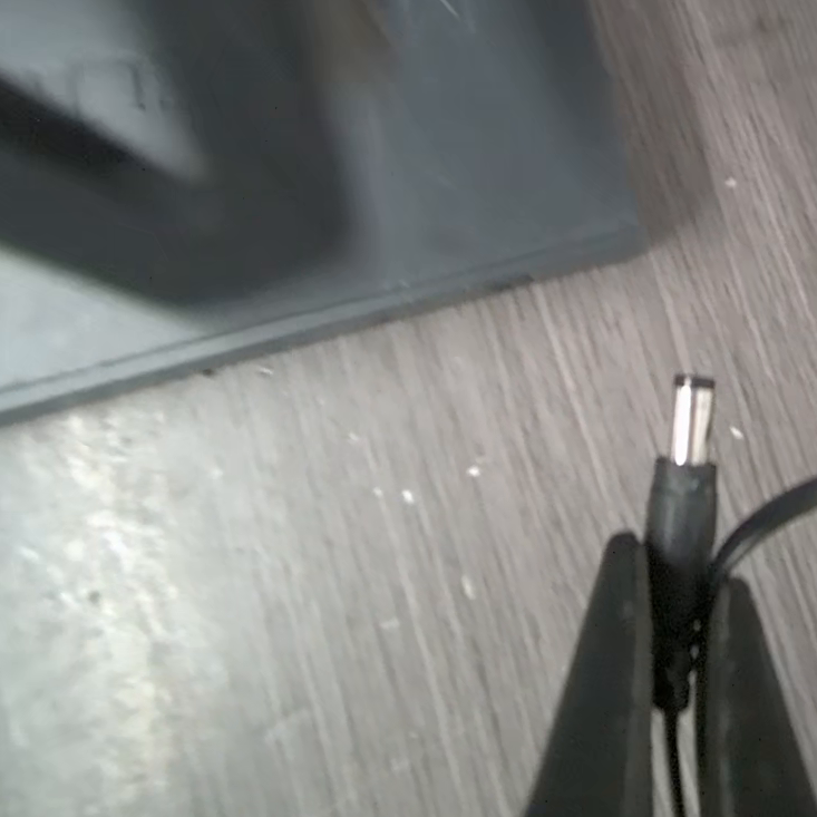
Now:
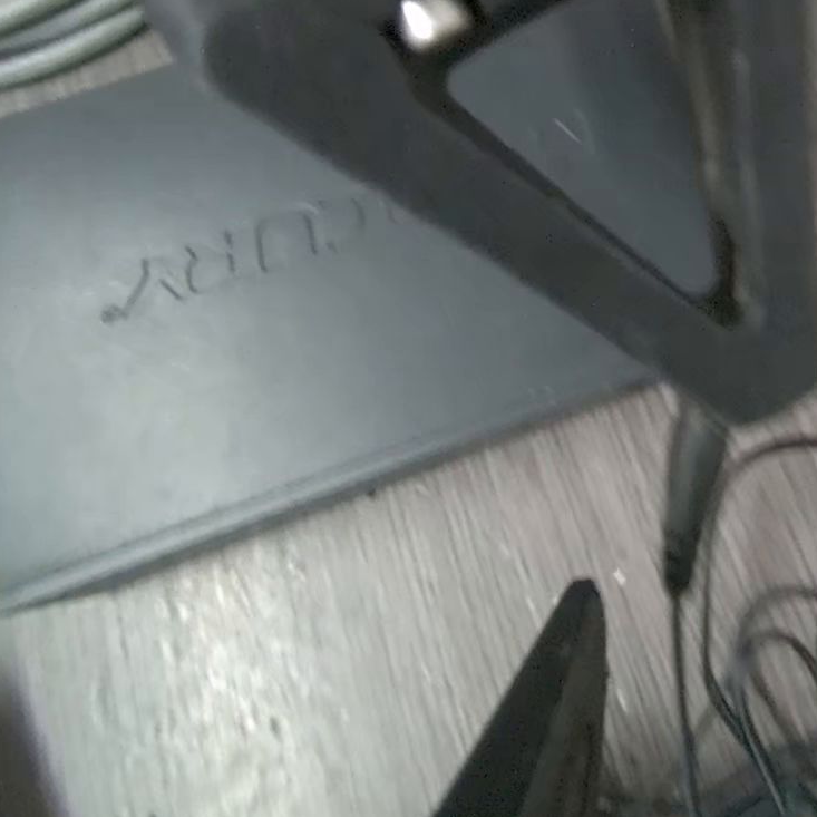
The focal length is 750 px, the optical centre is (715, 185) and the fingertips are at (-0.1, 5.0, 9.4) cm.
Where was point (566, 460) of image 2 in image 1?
[426, 353]
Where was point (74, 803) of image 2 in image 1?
out of view
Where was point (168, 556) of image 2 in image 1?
out of view
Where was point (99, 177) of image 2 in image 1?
out of view
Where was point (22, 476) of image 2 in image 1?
out of view
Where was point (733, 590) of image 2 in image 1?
[592, 494]
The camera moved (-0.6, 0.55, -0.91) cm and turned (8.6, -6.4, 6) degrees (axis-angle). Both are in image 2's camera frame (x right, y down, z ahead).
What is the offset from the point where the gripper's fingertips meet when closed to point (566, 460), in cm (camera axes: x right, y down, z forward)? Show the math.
In image 1: (426, 353)
Lens distortion: small
Without the rotation = (426, 353) rotated by (-8.6, 6.4, -6) degrees = (532, 494)
Shift in x = 532 - 566 = -34 px
Pixels from centre = 532 - 715 = -183 px
Depth = (focal length * move right - pixels from centre * move ahead) / shift = (750 * (-0.6) - (-183) * (-0.91)) / (-34) = (-450 - 166.53) / (-34) = -616.53 / (-34) = 18.1 cm
Right of the camera: about -3.6 cm
Down from the camera: about 6.2 cm
Offset = (right, down, depth) - fingertips = (-3.6, 6.2, 18.1) - (-0.1, 5.0, 9.4) = (-3.5, 1.2, 8.7) cm
Between the fingers? no
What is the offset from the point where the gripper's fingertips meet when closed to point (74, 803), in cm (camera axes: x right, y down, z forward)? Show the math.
In image 1: out of view, so can't triangulate
Depth by eye: about 15.6 cm
Right of the camera: about -13.4 cm
Down from the camera: about 12.1 cm
Offset = (right, down, depth) - fingertips = (-13.4, 12.1, 15.6) - (-0.1, 5.0, 9.4) = (-13.3, 7.1, 6.2) cm
Between the fingers? no
